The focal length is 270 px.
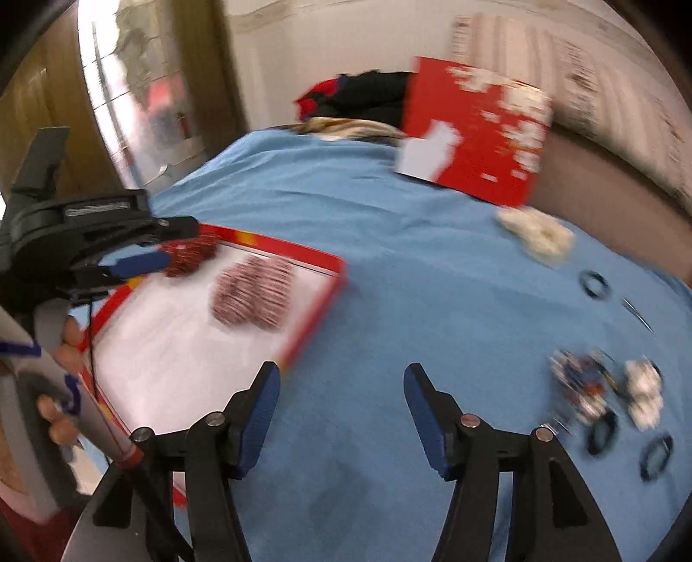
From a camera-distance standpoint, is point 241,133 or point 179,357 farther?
point 241,133

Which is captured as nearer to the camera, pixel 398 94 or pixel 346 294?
pixel 346 294

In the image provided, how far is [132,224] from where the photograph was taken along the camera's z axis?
0.115 metres

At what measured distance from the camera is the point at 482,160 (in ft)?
1.162

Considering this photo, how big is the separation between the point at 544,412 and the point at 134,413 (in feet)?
1.298

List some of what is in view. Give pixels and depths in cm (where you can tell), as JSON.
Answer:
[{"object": "thin pin", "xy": [637, 314]}, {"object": "red box lid", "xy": [475, 130], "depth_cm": 33.2}, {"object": "dark ring", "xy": [594, 285]}]

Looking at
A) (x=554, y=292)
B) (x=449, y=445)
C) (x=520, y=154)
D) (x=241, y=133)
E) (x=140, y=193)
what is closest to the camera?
(x=449, y=445)

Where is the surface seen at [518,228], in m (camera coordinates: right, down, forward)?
(0.247, -0.097, 0.302)

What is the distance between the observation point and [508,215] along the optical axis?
0.317 m

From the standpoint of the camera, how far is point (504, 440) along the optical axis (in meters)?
0.066

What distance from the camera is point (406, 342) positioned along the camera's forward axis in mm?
235

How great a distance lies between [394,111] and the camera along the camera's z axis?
0.521 metres

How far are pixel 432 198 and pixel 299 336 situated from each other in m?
0.311

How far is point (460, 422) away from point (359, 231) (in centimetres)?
29.6

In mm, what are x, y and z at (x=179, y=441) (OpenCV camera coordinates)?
(-53, 47, 65)

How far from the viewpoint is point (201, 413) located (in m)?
0.192

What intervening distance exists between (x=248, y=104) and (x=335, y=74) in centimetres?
44.7

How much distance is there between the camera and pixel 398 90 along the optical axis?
51.6 cm
